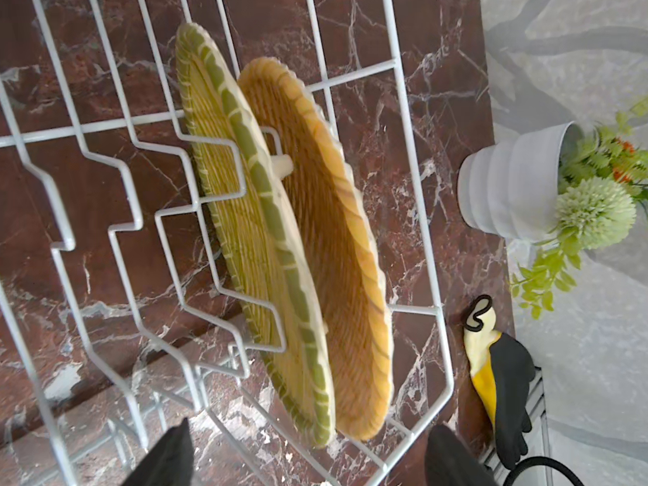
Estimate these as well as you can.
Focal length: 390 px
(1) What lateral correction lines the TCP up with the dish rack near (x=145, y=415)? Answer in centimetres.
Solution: That's 10.0cm left.
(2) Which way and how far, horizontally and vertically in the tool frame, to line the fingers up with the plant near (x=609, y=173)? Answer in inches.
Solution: Move the gripper 11.8in right and 1.9in down.
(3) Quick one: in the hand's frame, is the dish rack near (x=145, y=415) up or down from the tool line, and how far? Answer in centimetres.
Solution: The gripper should go 11.9cm down.
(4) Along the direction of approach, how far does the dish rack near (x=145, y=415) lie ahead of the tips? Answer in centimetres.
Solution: Roughly 10.2cm ahead of the tips.
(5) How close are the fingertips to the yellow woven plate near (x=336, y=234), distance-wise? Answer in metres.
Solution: It measures 0.064m.
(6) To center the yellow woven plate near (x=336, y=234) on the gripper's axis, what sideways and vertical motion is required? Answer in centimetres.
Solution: Move the gripper 0.9cm right and 2.2cm up.
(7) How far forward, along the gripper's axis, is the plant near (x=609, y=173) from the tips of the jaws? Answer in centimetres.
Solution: About 30.9cm.
